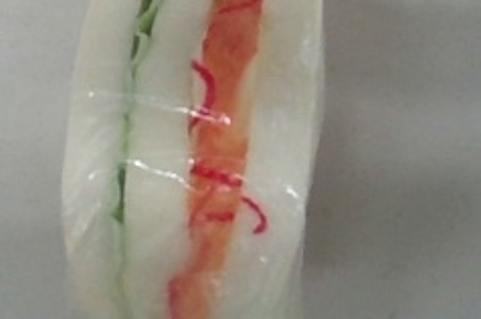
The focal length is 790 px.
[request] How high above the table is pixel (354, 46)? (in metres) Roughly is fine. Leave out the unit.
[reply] 0.00
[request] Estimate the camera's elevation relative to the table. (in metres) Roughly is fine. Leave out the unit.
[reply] 0.22
